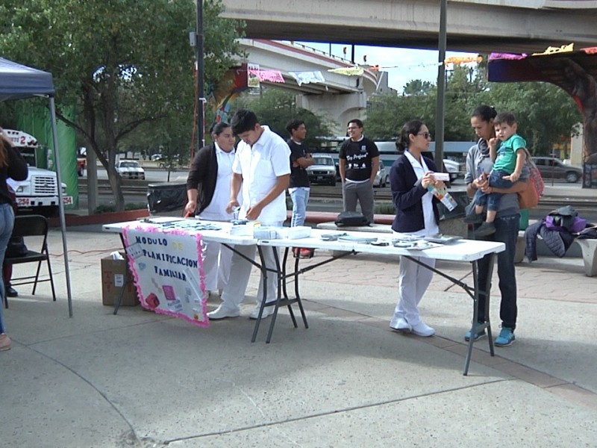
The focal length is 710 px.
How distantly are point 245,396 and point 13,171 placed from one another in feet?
9.00

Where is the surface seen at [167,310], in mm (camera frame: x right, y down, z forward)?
(-1169, 770, 6344)

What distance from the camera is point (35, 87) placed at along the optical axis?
237 inches

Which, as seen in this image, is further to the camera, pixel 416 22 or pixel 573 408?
pixel 416 22

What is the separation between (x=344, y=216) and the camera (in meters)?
9.62

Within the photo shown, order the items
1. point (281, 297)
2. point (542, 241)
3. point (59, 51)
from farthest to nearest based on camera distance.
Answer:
point (59, 51), point (542, 241), point (281, 297)

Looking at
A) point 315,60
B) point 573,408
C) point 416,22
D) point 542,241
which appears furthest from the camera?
point 315,60

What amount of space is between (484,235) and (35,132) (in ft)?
55.7

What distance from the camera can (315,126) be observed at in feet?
153

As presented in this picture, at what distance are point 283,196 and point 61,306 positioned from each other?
261 centimetres

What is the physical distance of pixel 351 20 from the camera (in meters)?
25.6

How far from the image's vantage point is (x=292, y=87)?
157 feet

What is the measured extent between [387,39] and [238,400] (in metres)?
27.1

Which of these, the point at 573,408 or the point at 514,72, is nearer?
the point at 573,408

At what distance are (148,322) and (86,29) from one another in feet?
32.7

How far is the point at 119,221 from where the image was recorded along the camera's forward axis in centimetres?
1502

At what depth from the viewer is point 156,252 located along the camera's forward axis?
632 cm

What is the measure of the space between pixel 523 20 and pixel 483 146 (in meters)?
24.6

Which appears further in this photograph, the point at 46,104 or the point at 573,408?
the point at 46,104

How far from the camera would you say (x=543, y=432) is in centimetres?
404

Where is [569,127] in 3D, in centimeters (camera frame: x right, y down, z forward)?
(1786, -636, 4678)

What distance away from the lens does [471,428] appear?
4090 mm

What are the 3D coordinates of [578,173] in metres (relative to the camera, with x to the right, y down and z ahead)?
(16.81, -3.02, 42.62)
